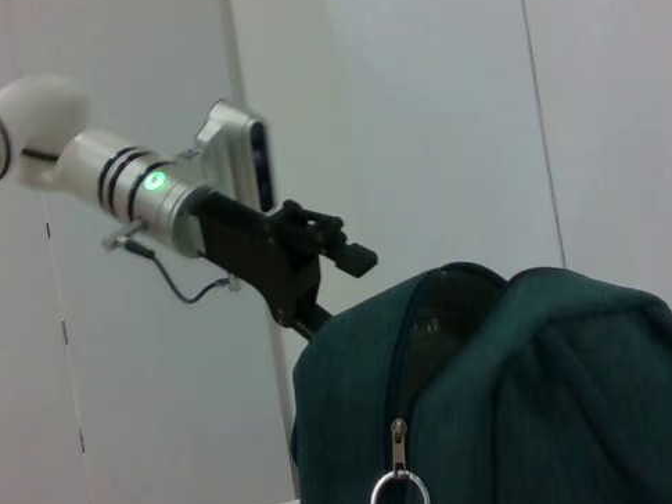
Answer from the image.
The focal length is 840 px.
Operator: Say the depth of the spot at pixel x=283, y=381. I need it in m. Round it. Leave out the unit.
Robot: 1.44
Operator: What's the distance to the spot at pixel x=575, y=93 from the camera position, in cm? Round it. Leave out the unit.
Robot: 71
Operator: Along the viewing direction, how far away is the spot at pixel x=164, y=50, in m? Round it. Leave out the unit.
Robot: 1.45
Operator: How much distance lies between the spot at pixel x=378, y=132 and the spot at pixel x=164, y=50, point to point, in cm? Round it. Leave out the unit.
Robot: 61
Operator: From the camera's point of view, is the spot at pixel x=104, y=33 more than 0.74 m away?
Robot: Yep.
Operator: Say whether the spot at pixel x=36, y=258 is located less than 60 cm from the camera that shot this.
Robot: Nope.
